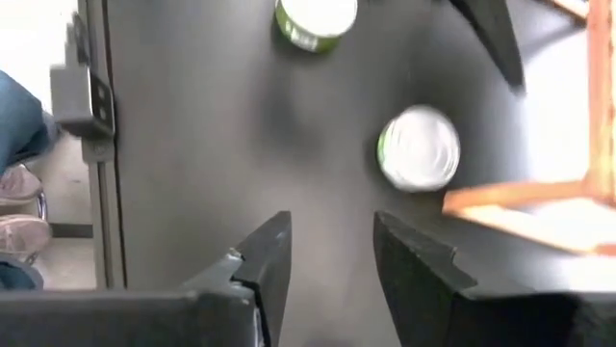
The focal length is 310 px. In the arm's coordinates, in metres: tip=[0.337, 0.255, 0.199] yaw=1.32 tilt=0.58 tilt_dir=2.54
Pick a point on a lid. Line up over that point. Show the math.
Lid: pixel (323, 17)
Where the gripper would land: (270, 229)
Gap right in the picture ≈ 0.045 m
Gap up in the picture ≈ 0.214 m
Picture right, in the arm's axes = (cos(yaw), sin(yaw)) = (cos(1.32), sin(1.32)) = (0.248, 0.969)
Picture up, in the arm's axes = (-sin(yaw), cos(yaw)) = (-0.969, 0.248)
Move = gap right × picture right + gap up × picture up = 0.045 × (0.248, 0.969) + 0.214 × (-0.969, 0.248) = (-0.196, 0.097) m
New position = tip + move = (0.337, 0.255) + (-0.196, 0.097) = (0.141, 0.352) m
Distance to move = √((-0.196)² + 0.097²) = 0.219 m
Lined up already (within 0.02 m)? 0.219 ≥ 0.02, so no
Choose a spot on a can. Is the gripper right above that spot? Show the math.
Can: pixel (418, 147)
Where the gripper would land: (270, 229)
Gap right in the picture ≈ 0.150 m
Gap up in the picture ≈ 0.085 m
Picture right, in the arm's axes = (cos(yaw), sin(yaw)) = (cos(1.32), sin(1.32)) = (0.248, 0.969)
Picture up, in the arm's axes = (-sin(yaw), cos(yaw)) = (-0.969, 0.248)
Move = gap right × picture right + gap up × picture up = 0.150 × (0.248, 0.969) + 0.085 × (-0.969, 0.248) = (-0.045, 0.166) m
New position = tip + move = (0.337, 0.255) + (-0.045, 0.166) = (0.292, 0.421) m
Distance to move = √((-0.045)² + 0.166²) = 0.172 m
Lined up (within 0.02 m)? 0.172 ≥ 0.02, so no
